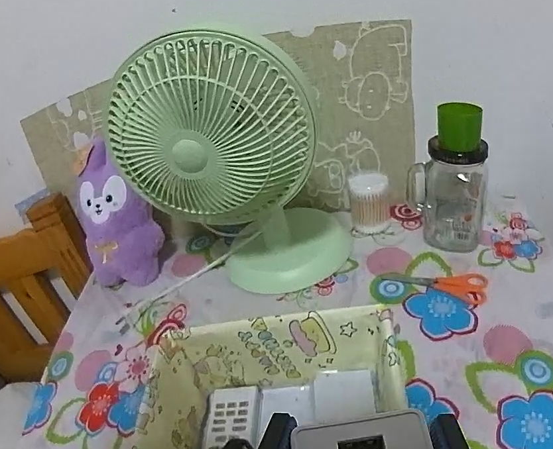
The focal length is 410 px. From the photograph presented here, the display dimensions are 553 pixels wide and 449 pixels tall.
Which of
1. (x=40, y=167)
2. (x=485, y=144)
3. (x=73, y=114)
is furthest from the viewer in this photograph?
(x=40, y=167)

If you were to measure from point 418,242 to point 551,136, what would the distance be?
29.5 centimetres

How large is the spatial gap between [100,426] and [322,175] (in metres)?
0.455

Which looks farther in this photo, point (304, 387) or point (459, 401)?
point (304, 387)

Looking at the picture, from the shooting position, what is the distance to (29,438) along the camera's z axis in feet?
1.297

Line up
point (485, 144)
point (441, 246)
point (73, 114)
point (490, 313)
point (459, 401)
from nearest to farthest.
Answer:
1. point (459, 401)
2. point (490, 313)
3. point (485, 144)
4. point (441, 246)
5. point (73, 114)

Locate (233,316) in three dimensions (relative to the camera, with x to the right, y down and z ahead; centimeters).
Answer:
(-5.3, 10.9, 48.4)

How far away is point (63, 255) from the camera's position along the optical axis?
0.655 m

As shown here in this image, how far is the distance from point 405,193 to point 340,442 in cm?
55.6

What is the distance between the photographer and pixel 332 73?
0.529m

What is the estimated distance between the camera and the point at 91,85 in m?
0.545

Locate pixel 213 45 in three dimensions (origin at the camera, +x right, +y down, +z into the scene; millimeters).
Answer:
(-58, -151, 318)

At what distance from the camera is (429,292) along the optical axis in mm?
441

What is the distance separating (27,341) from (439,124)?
0.947m

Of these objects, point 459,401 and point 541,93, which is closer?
point 459,401

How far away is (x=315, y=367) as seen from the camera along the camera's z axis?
341 millimetres

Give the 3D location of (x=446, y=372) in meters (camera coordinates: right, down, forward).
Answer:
(0.161, 0.138, 0.345)

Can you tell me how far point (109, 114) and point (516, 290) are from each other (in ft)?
1.586

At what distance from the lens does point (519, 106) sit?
1.700 feet

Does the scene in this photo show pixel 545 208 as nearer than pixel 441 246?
No

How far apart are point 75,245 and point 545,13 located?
0.804 metres

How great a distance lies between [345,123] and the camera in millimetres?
567

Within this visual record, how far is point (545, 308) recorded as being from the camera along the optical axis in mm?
377
